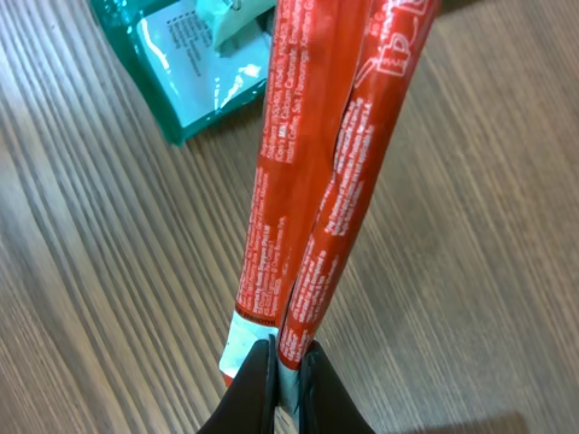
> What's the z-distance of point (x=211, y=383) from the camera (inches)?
Relative to the camera, point (x=211, y=383) sits at a depth of 9.0 in.
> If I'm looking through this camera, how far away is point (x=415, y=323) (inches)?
In this image, the depth of point (x=415, y=323) is roughly 8.3 in.
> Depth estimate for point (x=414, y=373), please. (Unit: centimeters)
From the lens, point (x=414, y=373) is about 21.4 cm away.
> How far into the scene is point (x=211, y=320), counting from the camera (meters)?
From the lens, point (x=211, y=320) is about 0.226 m away.
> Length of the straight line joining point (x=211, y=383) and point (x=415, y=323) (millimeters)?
The 3D distance between point (x=211, y=383) and point (x=415, y=323) comes to 122 mm.
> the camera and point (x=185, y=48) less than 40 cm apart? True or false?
true
